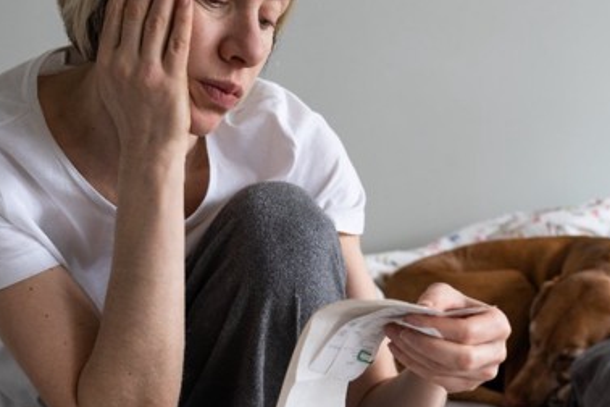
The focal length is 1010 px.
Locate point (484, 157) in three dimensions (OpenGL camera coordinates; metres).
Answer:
(0.48, 0.12, -2.70)

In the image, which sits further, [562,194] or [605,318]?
[562,194]

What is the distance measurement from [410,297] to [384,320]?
1.22 metres

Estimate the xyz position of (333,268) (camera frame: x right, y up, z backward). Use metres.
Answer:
(0.03, -0.07, -1.05)

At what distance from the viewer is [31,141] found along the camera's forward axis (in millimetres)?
1053

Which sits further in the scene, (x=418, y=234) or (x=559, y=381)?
(x=418, y=234)

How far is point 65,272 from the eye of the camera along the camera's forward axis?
1015 millimetres

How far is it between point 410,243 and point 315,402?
1924mm

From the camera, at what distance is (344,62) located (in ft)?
8.85

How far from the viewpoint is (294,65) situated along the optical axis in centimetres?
272

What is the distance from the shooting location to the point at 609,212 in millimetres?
2384

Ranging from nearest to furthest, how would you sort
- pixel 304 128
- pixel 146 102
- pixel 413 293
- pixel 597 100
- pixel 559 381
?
pixel 146 102 < pixel 304 128 < pixel 559 381 < pixel 413 293 < pixel 597 100

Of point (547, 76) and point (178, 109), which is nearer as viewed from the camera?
point (178, 109)

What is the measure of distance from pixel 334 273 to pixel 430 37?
1.73 meters

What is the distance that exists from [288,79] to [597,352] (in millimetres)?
1398

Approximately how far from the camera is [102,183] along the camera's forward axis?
1.11 m

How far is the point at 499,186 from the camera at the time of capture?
2.71m

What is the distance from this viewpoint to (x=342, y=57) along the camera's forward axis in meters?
2.70

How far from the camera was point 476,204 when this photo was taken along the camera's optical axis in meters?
2.72

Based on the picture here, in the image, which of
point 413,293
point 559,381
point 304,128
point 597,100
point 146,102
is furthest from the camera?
point 597,100

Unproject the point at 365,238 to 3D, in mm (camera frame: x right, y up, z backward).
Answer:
(166, -95, -2756)

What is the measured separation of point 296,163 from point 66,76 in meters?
0.28

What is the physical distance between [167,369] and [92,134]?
1.01 feet
